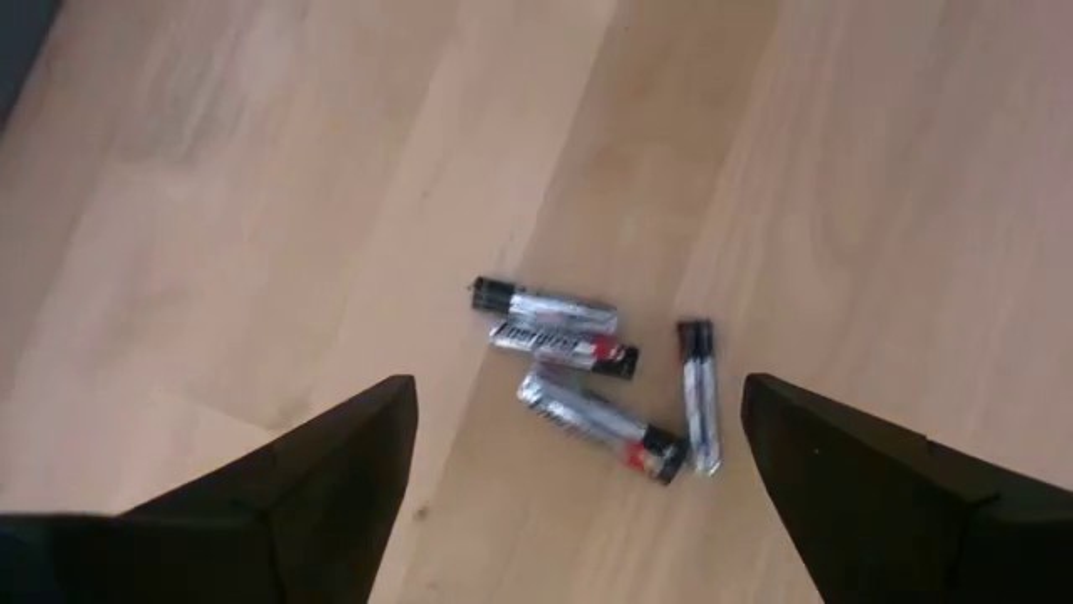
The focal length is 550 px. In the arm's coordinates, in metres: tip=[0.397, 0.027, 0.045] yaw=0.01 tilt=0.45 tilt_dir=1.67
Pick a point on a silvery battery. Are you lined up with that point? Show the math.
Silvery battery: pixel (649, 450)
Spot straight below the gripper: (584, 390)
Gap right in the picture ≈ 0.017 m
Gap up in the picture ≈ -0.016 m
Picture right, in the arm's axes = (cos(yaw), sin(yaw)) = (cos(0.01), sin(0.01)) = (1.000, 0.010)
Picture up, in the arm's axes = (-sin(yaw), cos(yaw)) = (-0.010, 1.000)
Move = gap right · picture right + gap up · picture up = 0.017 · (1.000, 0.010) + (-0.016) · (-0.010, 1.000) = (0.017, -0.016) m
Target = tip + move = (0.397, 0.027) + (0.017, -0.016) = (0.414, 0.011) m
Distance to move = √(0.017² + (-0.016)²) = 0.023 m
Lined up (within 0.02 m)? 0.023 ≥ 0.02, so no
